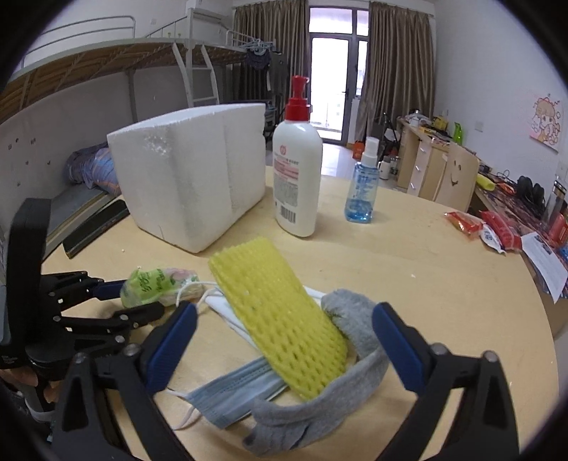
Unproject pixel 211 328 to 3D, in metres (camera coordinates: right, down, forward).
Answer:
(-0.068, 0.081, 0.184)

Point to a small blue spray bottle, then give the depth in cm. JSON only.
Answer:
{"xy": [362, 192], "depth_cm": 29.0}

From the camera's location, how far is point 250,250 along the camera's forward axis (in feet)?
0.415

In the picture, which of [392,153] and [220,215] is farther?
[392,153]

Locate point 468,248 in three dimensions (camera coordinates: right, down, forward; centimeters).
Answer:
(31.8, 1.1, 27.8)

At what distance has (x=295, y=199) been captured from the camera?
0.254 meters

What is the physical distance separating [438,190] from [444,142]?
505 millimetres

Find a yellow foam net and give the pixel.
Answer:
(280, 312)

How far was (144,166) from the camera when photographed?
19.9cm

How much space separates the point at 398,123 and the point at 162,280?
333.5cm

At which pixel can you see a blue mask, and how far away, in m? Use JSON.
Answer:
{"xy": [234, 394], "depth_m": 0.119}

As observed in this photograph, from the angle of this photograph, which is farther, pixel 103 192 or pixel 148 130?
pixel 103 192

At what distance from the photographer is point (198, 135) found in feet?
0.613

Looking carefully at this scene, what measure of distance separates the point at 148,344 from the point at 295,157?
0.213 metres

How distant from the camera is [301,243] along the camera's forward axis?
11.05 inches

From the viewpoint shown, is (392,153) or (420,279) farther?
(392,153)

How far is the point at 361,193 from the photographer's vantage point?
0.292 meters

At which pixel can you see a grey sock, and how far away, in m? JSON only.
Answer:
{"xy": [368, 371], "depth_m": 0.107}

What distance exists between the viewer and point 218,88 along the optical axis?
284.1 cm

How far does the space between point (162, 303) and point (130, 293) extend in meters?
0.033

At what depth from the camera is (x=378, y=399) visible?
131 mm
